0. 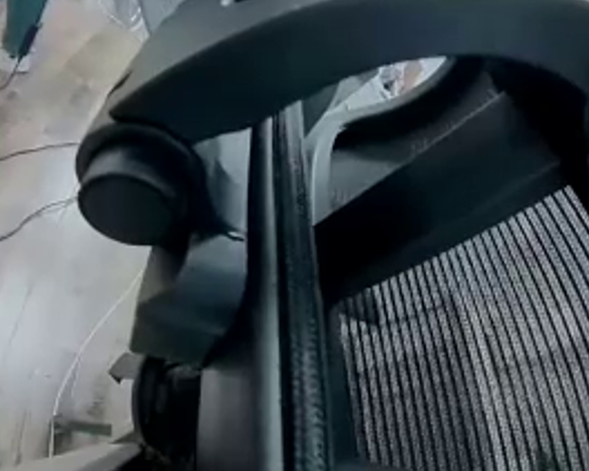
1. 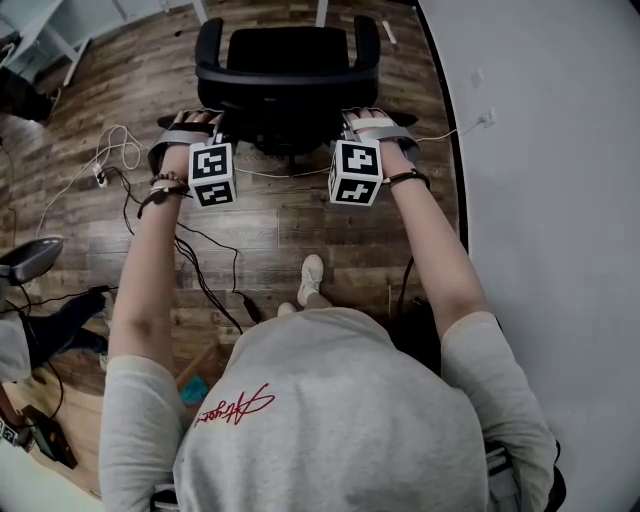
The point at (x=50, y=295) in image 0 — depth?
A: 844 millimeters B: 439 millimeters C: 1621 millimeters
A: 844 millimeters
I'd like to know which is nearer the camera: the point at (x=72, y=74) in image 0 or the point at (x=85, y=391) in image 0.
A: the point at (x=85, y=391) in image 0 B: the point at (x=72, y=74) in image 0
A: the point at (x=85, y=391) in image 0
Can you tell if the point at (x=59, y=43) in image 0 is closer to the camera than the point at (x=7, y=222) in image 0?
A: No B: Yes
A: No
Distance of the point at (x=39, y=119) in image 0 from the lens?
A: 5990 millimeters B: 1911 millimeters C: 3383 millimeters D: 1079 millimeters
D: 1079 millimeters
